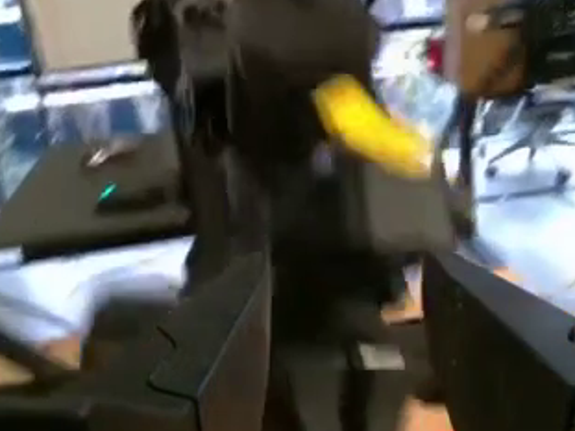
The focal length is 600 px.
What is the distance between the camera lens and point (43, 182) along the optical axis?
127.3 centimetres

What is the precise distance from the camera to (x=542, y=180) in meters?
3.436

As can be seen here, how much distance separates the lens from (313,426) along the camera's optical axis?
0.215 meters

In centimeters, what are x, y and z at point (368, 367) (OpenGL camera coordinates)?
(3.1, -5.7, -23.1)

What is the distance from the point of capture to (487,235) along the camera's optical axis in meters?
2.889

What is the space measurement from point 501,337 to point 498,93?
241.2cm

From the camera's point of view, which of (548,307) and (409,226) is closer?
(548,307)

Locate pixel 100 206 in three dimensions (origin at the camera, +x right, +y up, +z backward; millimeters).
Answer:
(-334, 18, -1082)

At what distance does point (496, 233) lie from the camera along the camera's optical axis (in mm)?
2901

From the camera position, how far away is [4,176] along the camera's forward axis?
11.972 ft

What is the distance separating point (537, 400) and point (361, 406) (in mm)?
169

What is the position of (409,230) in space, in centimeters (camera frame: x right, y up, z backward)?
(4.3, -0.5, -21.1)

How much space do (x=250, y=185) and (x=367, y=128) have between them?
0.062 meters

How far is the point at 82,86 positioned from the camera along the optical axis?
3317 millimetres

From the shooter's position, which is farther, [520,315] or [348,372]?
[348,372]

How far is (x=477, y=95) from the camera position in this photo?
2321 mm

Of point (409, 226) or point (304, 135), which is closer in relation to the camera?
point (409, 226)

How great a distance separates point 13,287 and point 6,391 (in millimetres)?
2367

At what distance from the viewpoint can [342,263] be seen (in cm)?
22.7

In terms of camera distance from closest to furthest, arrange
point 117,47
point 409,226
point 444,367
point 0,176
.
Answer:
point 444,367, point 409,226, point 117,47, point 0,176

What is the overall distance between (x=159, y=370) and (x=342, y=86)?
0.181m

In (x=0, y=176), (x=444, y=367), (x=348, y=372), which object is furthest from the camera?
(x=0, y=176)

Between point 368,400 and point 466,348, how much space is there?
0.150 metres
